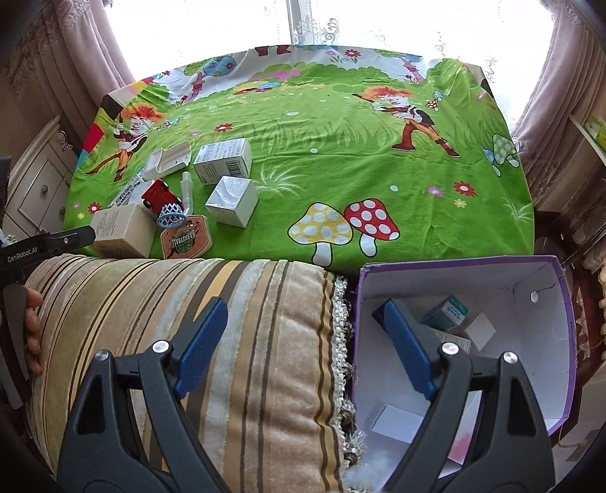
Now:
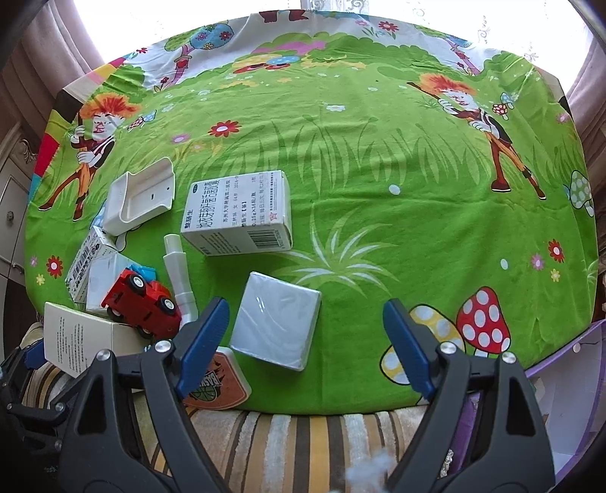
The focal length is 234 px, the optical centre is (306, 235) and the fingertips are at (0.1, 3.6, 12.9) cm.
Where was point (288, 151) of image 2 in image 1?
[257, 137]
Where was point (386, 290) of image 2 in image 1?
[297, 195]
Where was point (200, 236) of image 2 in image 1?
[202, 167]
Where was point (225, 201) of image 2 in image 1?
[216, 150]
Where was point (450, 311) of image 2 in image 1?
[338, 207]
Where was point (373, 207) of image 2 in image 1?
[298, 159]
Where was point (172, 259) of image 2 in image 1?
[185, 182]
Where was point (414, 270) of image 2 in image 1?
[317, 186]
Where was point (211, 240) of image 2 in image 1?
[207, 170]
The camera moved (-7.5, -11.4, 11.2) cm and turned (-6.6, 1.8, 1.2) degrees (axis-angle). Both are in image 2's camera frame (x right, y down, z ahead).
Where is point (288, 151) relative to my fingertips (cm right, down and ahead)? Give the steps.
Same point in image 1: (257, 137)
Lens distortion: too large to triangulate
Depth ≈ 20.5 cm
Right of the camera ≈ -1.7 cm
Down from the camera ≈ -7.7 cm
From the fingertips = (right, down, depth) - fingertips = (-1.7, -7.7, 20.5) - (0.1, 3.6, 12.9) = (-1.8, -11.3, 7.6) cm
Would closing now pinch that exact spot? no
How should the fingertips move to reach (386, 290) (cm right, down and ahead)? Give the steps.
Same point in image 1: (297, 195)
Lens distortion: small
Corrected for the turn = (297, 195) rotated by (6.6, -1.8, -1.2) degrees = (288, 167)
Parallax in y = 167 - 290 = -123 px
Pixels from centre = 167 - 235 = -68 px
Depth = (focal length * move down - pixels from centre * move ahead) / parallax = (234 * (-11.4) - (-68) * 11.2) / (-123) = (-2667.6 - (-761.6)) / (-123) = -1906 / (-123) = 15.5 cm
Right of the camera ≈ 5.6 cm
Down from the camera ≈ 3.9 cm
From the fingertips = (right, down, depth) - fingertips = (5.6, 3.9, 15.5) - (0.1, 3.6, 12.9) = (5.5, 0.3, 2.6) cm
Would closing now pinch that exact spot? no
